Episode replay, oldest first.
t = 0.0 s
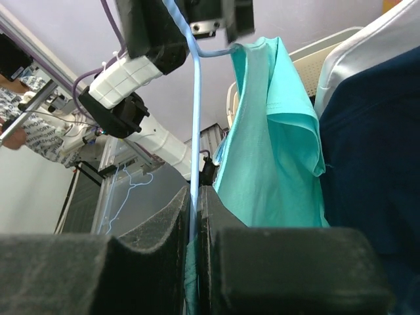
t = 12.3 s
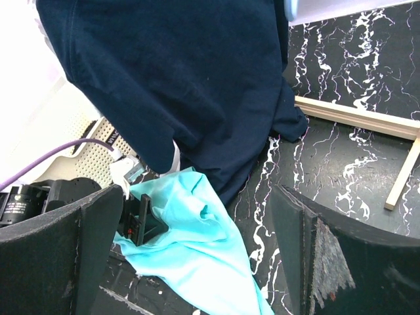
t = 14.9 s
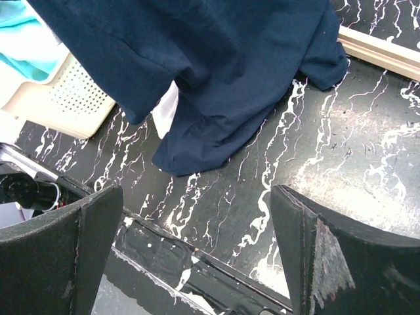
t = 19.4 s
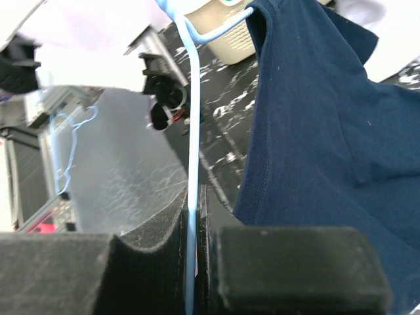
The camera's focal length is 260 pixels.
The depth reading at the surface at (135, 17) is 77.4 centimetres.
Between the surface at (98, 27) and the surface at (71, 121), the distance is 32.6 centimetres.
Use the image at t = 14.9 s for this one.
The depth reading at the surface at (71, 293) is 9.0 centimetres.
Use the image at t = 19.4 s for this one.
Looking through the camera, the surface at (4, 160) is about 252.1 centimetres away.
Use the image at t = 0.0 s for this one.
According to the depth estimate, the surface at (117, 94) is 47.5 centimetres from the camera.
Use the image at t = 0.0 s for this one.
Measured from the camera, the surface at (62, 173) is 281.0 centimetres away.
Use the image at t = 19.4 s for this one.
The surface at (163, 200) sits 61.6 centimetres from the camera.
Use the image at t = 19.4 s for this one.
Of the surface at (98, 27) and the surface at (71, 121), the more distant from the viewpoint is the surface at (71, 121).
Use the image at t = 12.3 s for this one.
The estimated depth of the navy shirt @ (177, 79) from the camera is 42.0 centimetres.
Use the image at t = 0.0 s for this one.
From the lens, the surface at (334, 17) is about 74.6 centimetres away.
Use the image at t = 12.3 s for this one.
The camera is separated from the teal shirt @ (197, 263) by 47.3 centimetres.
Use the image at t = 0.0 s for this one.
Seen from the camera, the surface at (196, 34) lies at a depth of 26.0 centimetres.
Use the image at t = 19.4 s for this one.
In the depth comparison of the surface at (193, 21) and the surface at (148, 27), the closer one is the surface at (193, 21).
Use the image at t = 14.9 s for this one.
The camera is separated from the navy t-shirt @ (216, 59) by 38.7 centimetres.
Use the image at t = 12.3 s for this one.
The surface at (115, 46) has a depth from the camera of 34.1 centimetres.
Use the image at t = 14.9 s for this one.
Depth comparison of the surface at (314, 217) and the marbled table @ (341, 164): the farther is the marbled table @ (341, 164).
